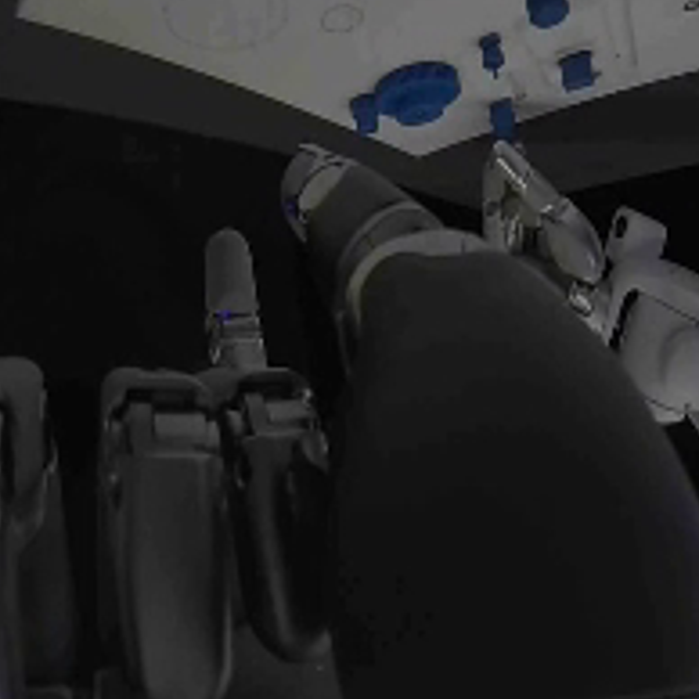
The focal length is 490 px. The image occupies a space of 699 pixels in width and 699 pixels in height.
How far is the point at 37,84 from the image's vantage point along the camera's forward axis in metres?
0.233

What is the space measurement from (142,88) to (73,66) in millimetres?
50

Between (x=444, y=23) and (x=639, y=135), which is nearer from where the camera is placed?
(x=444, y=23)

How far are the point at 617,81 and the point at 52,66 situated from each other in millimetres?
416

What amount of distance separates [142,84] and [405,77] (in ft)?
0.564

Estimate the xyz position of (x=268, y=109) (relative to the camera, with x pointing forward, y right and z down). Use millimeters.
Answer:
(341, -61, -144)

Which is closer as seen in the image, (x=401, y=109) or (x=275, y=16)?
(x=275, y=16)

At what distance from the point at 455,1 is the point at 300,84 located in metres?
0.116

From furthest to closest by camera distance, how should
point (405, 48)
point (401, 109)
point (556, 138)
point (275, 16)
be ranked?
1. point (556, 138)
2. point (401, 109)
3. point (405, 48)
4. point (275, 16)

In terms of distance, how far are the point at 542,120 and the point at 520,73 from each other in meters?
0.138

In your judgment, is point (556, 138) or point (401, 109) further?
point (556, 138)

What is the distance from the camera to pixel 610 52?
0.948 feet

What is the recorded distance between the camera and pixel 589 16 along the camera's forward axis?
0.807 feet

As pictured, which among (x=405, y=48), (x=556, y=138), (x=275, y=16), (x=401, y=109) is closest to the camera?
(x=275, y=16)

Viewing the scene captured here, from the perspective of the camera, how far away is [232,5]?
0.208m

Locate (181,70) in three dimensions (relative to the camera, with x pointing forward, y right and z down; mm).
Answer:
(265, -103, -137)

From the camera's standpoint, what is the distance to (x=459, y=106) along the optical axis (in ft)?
1.225

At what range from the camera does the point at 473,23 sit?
25.4cm

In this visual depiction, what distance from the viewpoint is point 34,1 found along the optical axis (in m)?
0.164

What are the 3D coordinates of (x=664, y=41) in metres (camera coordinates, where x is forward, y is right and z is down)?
(0.271, 0.225, -0.172)

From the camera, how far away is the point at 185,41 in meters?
0.226

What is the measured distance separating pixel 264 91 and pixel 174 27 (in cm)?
9.8

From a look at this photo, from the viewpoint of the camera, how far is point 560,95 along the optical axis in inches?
14.30
